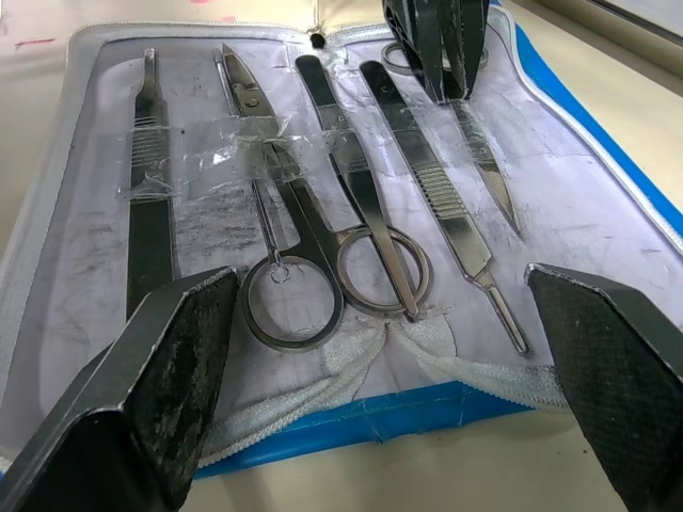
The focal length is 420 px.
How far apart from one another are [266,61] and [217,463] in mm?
140

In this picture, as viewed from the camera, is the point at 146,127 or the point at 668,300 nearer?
the point at 668,300

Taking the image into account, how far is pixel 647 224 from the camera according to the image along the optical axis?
0.113 metres

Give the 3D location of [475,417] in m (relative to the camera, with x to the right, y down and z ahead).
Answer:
(0.026, 0.032, 0.083)

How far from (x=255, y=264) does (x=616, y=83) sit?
6.49 inches

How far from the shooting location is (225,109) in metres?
0.139

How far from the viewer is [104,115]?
0.437 feet

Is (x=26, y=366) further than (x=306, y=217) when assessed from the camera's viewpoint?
No

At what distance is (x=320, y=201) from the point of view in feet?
0.377

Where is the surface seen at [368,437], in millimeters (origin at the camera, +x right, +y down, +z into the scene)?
(5, 36, 81)

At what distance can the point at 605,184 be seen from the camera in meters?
0.123

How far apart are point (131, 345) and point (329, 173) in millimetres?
74

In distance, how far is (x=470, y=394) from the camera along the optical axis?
0.084 m

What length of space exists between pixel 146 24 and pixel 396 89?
10.7 centimetres

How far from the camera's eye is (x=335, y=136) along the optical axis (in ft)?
0.426

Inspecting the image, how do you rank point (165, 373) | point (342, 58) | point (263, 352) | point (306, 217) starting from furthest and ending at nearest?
1. point (342, 58)
2. point (306, 217)
3. point (263, 352)
4. point (165, 373)

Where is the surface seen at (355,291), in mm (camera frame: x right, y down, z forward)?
(3, 9, 97)

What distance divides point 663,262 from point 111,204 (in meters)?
0.144

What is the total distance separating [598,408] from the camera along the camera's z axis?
7.3 cm

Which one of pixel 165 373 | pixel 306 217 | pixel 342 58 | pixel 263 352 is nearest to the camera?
pixel 165 373

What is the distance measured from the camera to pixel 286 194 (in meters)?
0.115

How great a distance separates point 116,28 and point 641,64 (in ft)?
0.731
